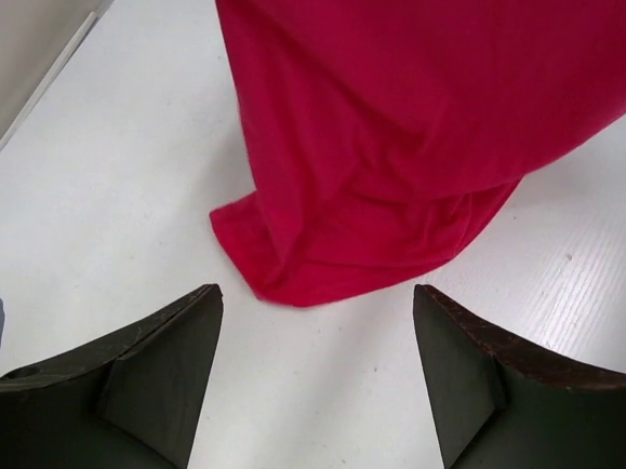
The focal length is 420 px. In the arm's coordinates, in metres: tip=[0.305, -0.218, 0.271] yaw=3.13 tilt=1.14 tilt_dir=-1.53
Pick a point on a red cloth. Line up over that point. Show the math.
Red cloth: pixel (502, 90)
Spot straight below the gripper: (358, 331)
Offset right in the image ≈ 0.109 m
Offset up in the image ≈ 0.149 m
Image right, in the arm's axes = (cos(yaw), sin(yaw)) = (cos(3.13), sin(3.13)) = (-1.000, 0.012)
Image up, in the arm's axes = (-sin(yaw), cos(yaw)) = (-0.012, -1.000)
Move = offset right × image right + offset up × image up = 0.109 × (-1.000, 0.012) + 0.149 × (-0.012, -1.000) = (-0.111, -0.148) m
Goal = tip + move = (0.305, -0.218) + (-0.111, -0.148) = (0.194, -0.366) m
Distance to move = √((-0.111)² + (-0.148)²) = 0.185 m
Lined up before the move (within 0.02 m)? 0.185 ≥ 0.02, so no
